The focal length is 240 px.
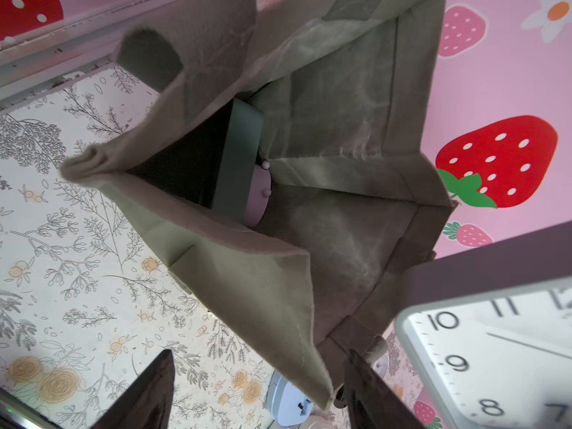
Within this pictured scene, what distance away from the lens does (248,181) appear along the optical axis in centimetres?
28.8

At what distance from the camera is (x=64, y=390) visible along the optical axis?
0.838 feet

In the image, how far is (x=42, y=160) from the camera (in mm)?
242

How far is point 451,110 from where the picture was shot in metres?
0.447

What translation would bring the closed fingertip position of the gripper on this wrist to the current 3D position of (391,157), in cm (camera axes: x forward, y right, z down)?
(10.8, 9.1, -9.5)

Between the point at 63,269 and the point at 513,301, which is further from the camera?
the point at 63,269

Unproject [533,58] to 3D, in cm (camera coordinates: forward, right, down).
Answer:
(35.6, 31.9, -19.0)

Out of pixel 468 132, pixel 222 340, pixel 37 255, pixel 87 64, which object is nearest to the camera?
pixel 37 255

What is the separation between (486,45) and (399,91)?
29.4cm

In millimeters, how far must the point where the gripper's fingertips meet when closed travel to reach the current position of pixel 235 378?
375

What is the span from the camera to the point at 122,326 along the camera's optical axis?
291 millimetres

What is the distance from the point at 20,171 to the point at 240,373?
0.403 meters

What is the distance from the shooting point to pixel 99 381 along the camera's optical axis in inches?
10.87

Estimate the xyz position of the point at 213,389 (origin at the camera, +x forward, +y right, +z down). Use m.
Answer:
(0.370, -0.119, 0.267)

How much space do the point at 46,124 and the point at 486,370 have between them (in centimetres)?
41.6

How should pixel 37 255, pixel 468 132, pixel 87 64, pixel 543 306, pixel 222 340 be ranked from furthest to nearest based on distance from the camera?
pixel 468 132
pixel 222 340
pixel 87 64
pixel 37 255
pixel 543 306

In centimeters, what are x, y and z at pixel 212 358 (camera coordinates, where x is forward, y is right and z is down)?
(36.9, -11.9, 21.6)

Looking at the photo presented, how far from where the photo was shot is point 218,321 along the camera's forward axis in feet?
1.222

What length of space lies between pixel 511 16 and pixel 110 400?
0.692 metres

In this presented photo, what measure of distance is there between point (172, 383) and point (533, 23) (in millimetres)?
510

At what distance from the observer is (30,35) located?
24.0cm

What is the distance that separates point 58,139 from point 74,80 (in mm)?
67

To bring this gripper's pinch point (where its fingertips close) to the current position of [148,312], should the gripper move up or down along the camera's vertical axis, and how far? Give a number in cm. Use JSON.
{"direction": "down", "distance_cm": 7.3}

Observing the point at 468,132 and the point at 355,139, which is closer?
the point at 355,139

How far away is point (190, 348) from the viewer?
13.64 inches

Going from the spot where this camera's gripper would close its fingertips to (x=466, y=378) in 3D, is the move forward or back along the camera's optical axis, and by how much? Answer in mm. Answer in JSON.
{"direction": "forward", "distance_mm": 34}

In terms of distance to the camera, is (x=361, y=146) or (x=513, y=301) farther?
(x=361, y=146)
